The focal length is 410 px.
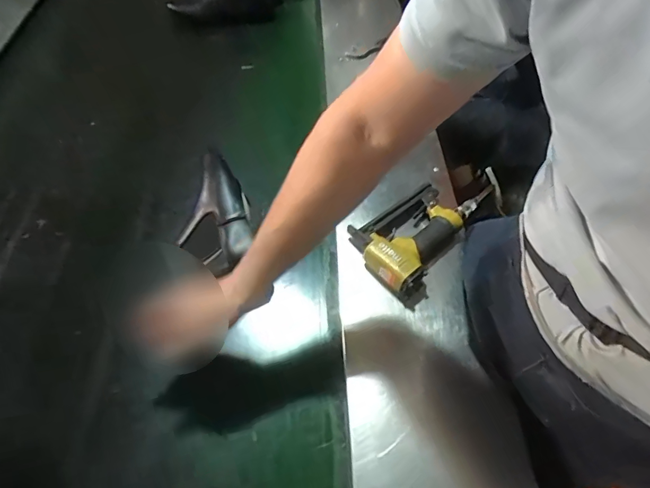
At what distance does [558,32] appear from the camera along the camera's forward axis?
0.218 m

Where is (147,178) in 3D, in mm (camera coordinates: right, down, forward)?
(-437, -161, 1007)

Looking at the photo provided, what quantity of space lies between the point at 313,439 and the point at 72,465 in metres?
0.294

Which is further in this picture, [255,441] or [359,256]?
[359,256]

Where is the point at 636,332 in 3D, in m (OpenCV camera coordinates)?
(0.224, 0.064, 0.294)

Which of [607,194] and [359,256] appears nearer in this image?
[607,194]

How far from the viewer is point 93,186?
3.230 feet

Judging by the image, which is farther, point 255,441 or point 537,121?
point 537,121

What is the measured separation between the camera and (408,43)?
0.309 metres

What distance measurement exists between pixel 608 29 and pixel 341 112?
22.2 cm

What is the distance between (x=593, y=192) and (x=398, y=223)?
451 mm

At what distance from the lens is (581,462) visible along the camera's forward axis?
48.3 centimetres

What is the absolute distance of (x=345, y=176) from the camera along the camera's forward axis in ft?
1.330

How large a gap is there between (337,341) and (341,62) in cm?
73.1

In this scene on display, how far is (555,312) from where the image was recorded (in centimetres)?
36.8

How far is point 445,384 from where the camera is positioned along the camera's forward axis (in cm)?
63.5

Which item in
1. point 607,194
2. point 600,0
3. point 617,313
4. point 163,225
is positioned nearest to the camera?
point 600,0

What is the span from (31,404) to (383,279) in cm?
53.8

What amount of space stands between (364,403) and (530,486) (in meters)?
0.270

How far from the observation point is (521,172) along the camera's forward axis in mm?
1043

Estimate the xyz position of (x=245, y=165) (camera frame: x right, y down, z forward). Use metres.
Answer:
(-0.246, -0.241, 1.263)

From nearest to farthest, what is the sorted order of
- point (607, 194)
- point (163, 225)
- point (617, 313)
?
1. point (607, 194)
2. point (617, 313)
3. point (163, 225)

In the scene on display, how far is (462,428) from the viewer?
24.07 inches
